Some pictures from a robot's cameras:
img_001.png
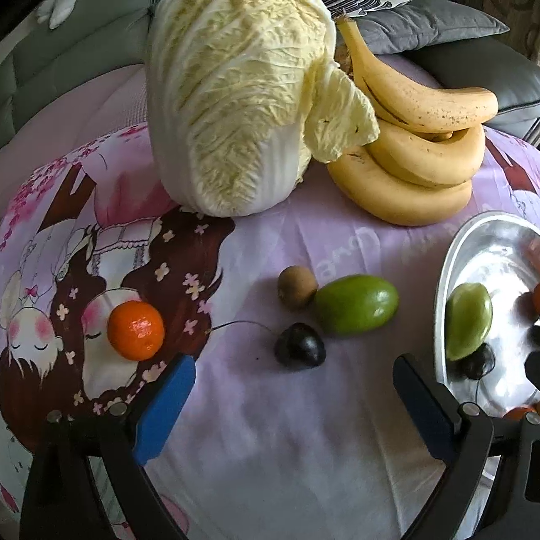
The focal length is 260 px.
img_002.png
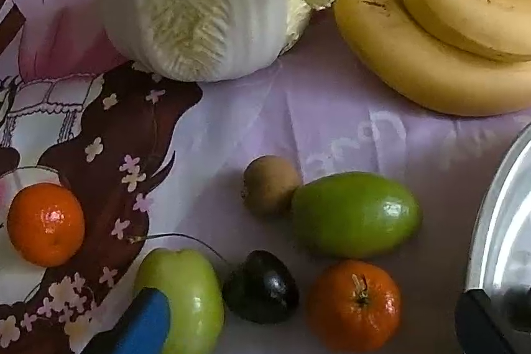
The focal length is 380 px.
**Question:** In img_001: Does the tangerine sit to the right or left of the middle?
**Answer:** left

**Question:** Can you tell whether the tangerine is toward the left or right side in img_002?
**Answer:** left

